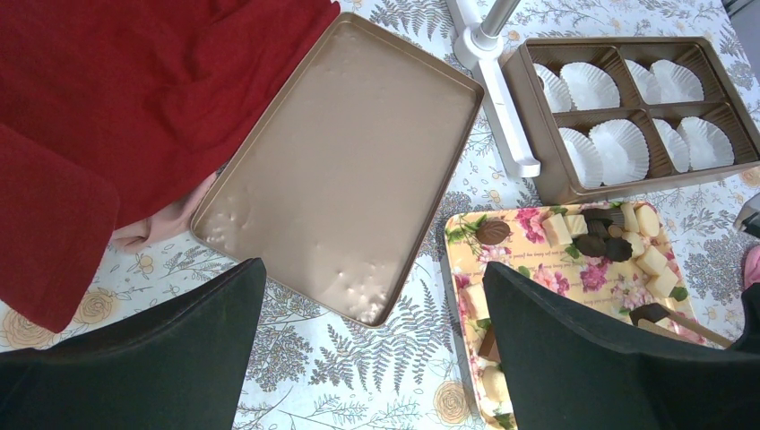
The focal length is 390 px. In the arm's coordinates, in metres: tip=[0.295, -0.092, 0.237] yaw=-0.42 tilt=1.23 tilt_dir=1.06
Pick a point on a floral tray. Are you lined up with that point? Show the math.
Floral tray: pixel (594, 281)
Going straight down, the gripper lands at: (320, 320)
Gap right in the image ≈ 0.307 m
Gap up in the image ≈ 0.049 m
Image right, in the arm's axes = (cos(yaw), sin(yaw)) = (cos(-0.42), sin(-0.42)) = (0.913, -0.408)
Image up, in the arm's axes = (-sin(yaw), cos(yaw)) = (0.408, 0.913)
Move = gap right * image right + gap up * image up = 0.307 * (0.913, -0.408) + 0.049 * (0.408, 0.913) = (0.300, -0.081) m
New position = tip + move = (0.295, -0.092) + (0.300, -0.081) = (0.595, -0.173) m
Distance to move = sqrt(0.300^2 + (-0.081)^2) = 0.311 m
Lined up (within 0.02 m)? 0.311 >= 0.02, so no
